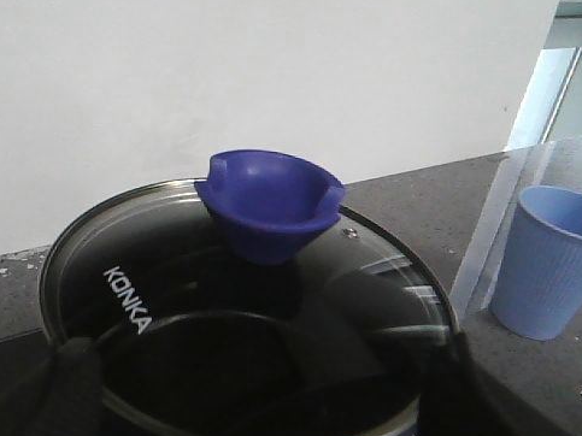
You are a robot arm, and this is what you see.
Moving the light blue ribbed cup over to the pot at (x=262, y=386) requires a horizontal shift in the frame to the left.
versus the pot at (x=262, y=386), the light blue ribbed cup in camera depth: farther
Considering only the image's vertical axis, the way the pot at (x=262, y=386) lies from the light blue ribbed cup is down.
